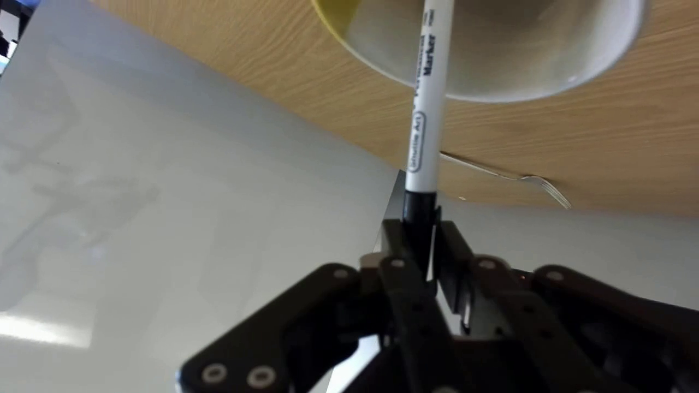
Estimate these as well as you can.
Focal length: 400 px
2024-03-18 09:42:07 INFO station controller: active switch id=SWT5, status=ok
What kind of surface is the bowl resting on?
A wooden surface
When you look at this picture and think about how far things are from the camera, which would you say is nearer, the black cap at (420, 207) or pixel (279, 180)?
black cap at (420, 207)
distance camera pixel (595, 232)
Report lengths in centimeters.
60.8
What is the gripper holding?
A marker pen
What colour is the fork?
Silver
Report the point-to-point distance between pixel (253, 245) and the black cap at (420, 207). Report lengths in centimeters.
65.0
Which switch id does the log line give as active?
SWT5
